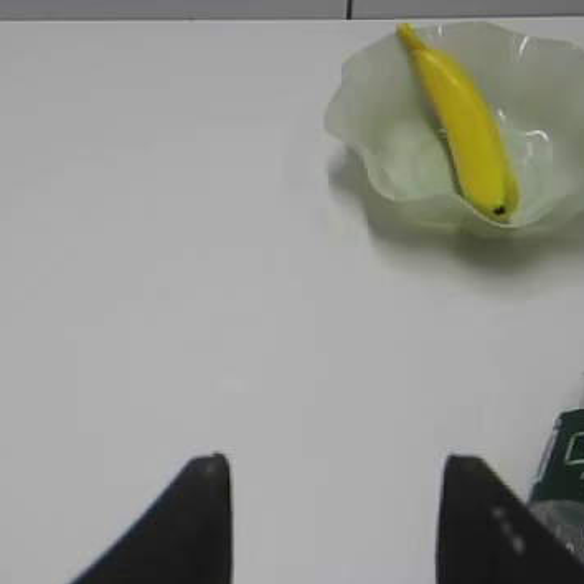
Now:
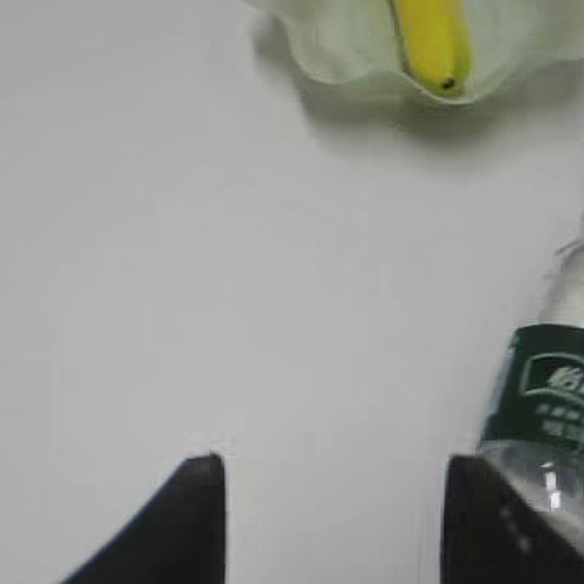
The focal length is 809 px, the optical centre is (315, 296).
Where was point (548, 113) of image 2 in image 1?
out of view
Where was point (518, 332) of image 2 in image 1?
[562, 416]
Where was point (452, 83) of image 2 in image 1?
[503, 210]
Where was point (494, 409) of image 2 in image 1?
[540, 477]
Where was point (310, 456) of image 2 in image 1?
[358, 516]
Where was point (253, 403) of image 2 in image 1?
[307, 463]
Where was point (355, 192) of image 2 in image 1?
[411, 298]
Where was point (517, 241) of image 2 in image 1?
[556, 354]
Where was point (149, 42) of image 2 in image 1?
[238, 164]
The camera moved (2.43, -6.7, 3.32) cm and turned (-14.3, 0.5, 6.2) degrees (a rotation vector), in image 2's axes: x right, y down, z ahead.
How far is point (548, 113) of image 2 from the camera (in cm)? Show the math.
Same point in image 1: out of view, so can't triangulate
Depth by eye: about 45.3 cm
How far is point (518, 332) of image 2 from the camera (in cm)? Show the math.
Same point in image 1: (562, 416)
Lens distortion: small
Corrected for the turn = (562, 416) rotated by (14.3, -0.5, -6.2) degrees = (554, 186)
Disparity in y = 186 - 332 = -146 px
Pixels from centre = 186 - 296 = -110 px
Depth = (focal length * move down - pixels from centre * move ahead) / disparity = (809 * (-6.7) - (-110) * 3.32) / (-146) = (-5420.3 - (-365.2)) / (-146) = -5055.1 / (-146) = 34.6 cm
